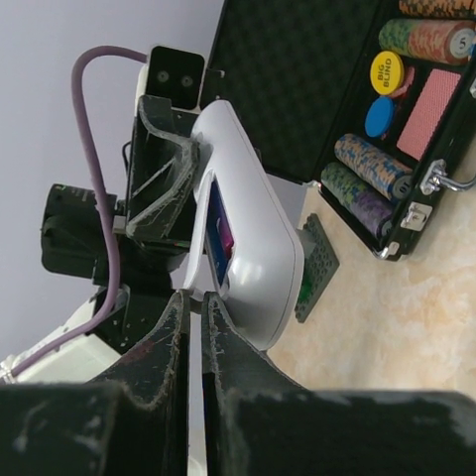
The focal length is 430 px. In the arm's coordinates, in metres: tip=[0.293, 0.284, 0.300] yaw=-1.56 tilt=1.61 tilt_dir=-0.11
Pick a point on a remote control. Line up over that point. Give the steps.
Remote control: at (251, 218)
Going straight down, the gripper lands: right of the picture
Offset right in the picture: about 0.029 m (measured parallel to the ground, though from here the point appears left of the landing spot)
Offset up in the picture: about 0.014 m
Picture right, in the arm's axes = (cos(yaw), sin(yaw)) = (cos(-1.56), sin(-1.56)) = (0.011, -1.000)
Picture up, in the arm's axes = (-sin(yaw), cos(yaw)) = (1.000, 0.011)
Move = offset right * picture right + offset up * picture up = 0.029 * (0.011, -1.000) + 0.014 * (1.000, 0.011) = (0.014, -0.029) m
New position = tip + move = (0.293, 0.284) + (0.014, -0.029) = (0.307, 0.255) m
Distance to move = sqrt(0.014^2 + (-0.029)^2) = 0.032 m
Lined up to begin with (within 0.02 m)? 0.032 >= 0.02, so no
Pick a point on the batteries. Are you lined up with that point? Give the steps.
Batteries: at (220, 234)
Going straight down, the gripper lands: right of the picture
Offset right in the picture: about 0.011 m (measured parallel to the ground, though from here the point appears left of the landing spot)
Offset up in the picture: about 0.023 m
Picture right, in the arm's axes = (cos(yaw), sin(yaw)) = (cos(-1.56), sin(-1.56)) = (0.011, -1.000)
Picture up, in the arm's axes = (-sin(yaw), cos(yaw)) = (1.000, 0.011)
Move = offset right * picture right + offset up * picture up = 0.011 * (0.011, -1.000) + 0.023 * (1.000, 0.011) = (0.023, -0.011) m
New position = tip + move = (0.293, 0.284) + (0.023, -0.011) = (0.316, 0.273) m
Distance to move = sqrt(0.023^2 + (-0.011)^2) = 0.025 m
Lined up (within 0.02 m)? 0.025 >= 0.02, so no
